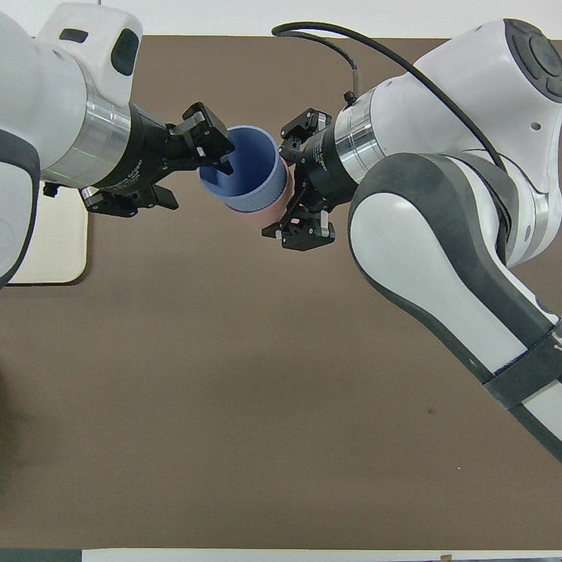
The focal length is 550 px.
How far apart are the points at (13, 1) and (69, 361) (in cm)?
60.3
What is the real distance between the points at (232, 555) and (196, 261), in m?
0.44
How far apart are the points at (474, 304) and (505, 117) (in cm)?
13.7
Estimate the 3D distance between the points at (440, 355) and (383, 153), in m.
0.47
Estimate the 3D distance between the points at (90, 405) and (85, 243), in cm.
24.6
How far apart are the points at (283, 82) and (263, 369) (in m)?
0.46
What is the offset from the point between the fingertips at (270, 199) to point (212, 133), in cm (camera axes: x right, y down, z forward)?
-3.2, -3.6, -16.2
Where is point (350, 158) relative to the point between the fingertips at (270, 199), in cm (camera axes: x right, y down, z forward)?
8.5, -1.3, -16.7
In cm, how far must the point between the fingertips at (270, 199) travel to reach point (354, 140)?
20.0
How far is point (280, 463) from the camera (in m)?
0.83
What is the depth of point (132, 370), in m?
0.84
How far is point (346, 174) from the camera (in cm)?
49.5
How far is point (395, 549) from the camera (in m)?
0.81
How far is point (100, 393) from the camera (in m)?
0.84
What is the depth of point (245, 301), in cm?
85.3
